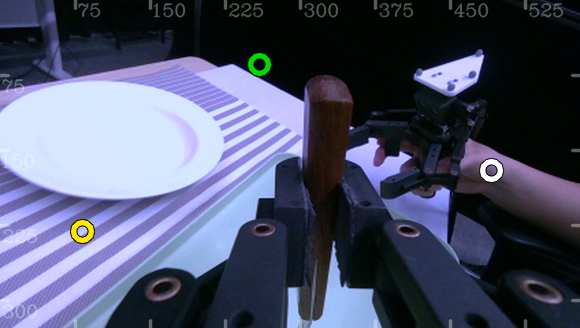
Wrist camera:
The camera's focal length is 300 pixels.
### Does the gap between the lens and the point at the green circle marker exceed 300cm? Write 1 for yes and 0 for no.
0

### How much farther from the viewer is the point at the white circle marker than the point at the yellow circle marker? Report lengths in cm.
9.2cm

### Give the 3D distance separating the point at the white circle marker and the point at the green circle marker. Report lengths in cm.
106.0cm

